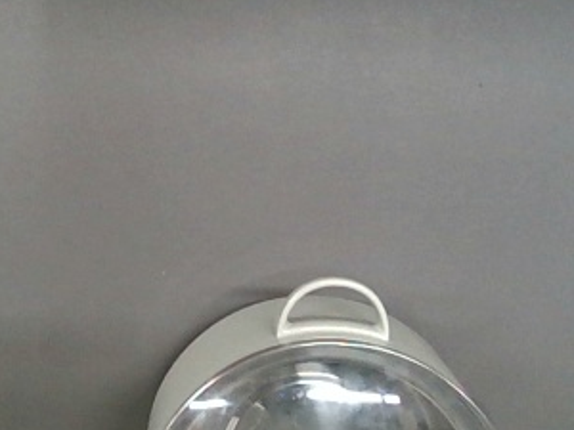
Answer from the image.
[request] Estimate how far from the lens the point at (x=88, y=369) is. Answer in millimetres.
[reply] approximately 581 millimetres
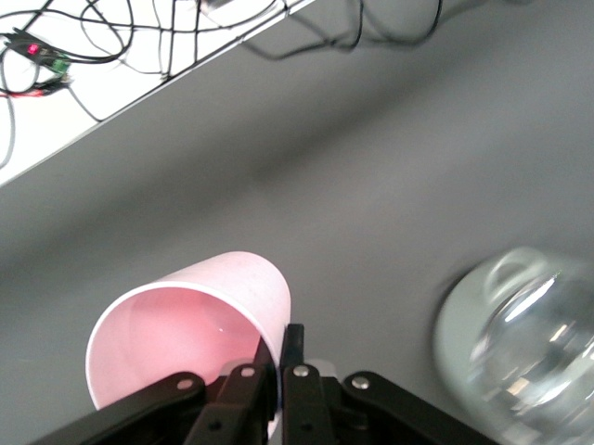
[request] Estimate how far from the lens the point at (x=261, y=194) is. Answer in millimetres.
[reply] approximately 537 millimetres
